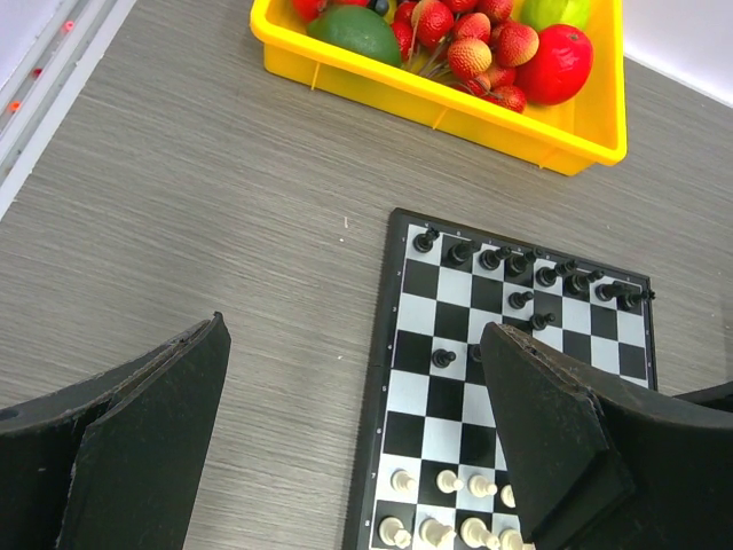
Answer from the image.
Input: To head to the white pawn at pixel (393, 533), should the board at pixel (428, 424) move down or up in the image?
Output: Down
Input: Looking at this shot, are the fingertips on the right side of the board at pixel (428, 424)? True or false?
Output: False
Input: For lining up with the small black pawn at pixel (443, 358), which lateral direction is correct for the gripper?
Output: Right
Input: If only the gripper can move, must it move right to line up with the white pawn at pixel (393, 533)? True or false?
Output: True
